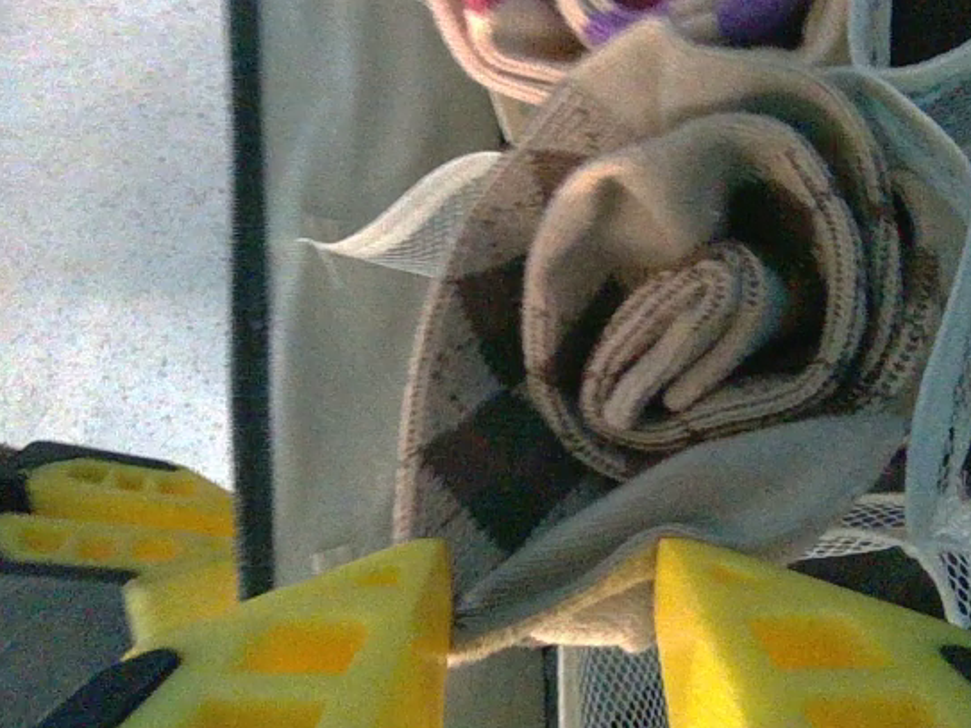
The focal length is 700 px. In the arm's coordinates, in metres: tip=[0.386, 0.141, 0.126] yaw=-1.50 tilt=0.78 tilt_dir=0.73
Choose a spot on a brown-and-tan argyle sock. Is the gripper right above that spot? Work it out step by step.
Brown-and-tan argyle sock: at (719, 308)
Where the gripper would land: (553, 575)
Error right in the image ≈ 0.018 m
Error up in the image ≈ 0.037 m
Image right, in the arm's axes = (cos(yaw), sin(yaw)) = (cos(-1.50), sin(-1.50)) = (0.071, -0.997)
Image up, in the arm's axes = (-sin(yaw), cos(yaw)) = (0.997, 0.071)
Move = error right * image right + error up * image up = 0.018 * (0.071, -0.997) + 0.037 * (0.997, 0.071) = (0.038, -0.015) m
New position = tip + move = (0.386, 0.141) + (0.038, -0.015) = (0.424, 0.126) m
Distance to move = sqrt(0.038^2 + (-0.015)^2) = 0.041 m
Lined up (within 0.02 m)? 0.041 >= 0.02, so no
